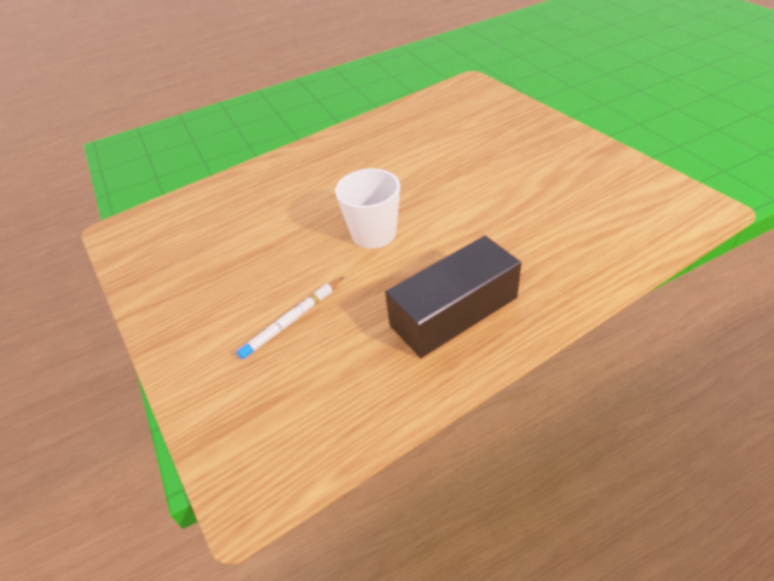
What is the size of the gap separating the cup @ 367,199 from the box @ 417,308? About 7.8 cm.
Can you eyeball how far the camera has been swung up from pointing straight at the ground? About 44°.
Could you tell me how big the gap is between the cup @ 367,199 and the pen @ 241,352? About 4.4 cm.
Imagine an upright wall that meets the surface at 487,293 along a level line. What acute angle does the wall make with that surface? About 0°.
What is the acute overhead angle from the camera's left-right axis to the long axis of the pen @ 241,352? About 46°.
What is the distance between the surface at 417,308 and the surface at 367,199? About 16.9 cm.
